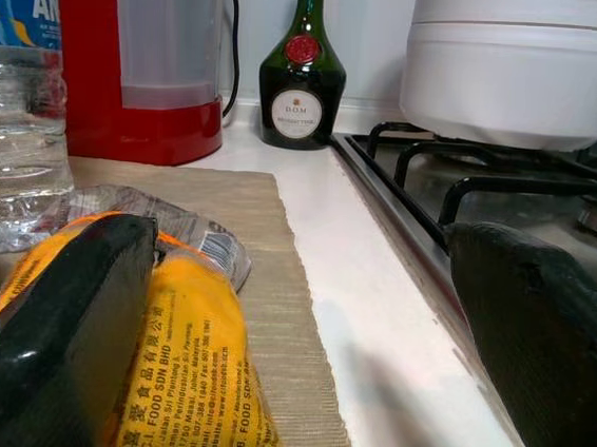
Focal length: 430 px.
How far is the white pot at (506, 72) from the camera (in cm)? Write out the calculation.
Real size ≈ 9.5 cm
Endpoints: (503, 143), (509, 25)
Apparent size = √((509 − 503)² + (143 − 25)²) = 118 px
Distance = focal length × real size ÷ apparent size = 430 × 9.5 ÷ 118 = 34.6 cm
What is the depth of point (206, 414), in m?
0.094
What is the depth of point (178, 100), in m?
0.388
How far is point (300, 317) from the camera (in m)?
0.190
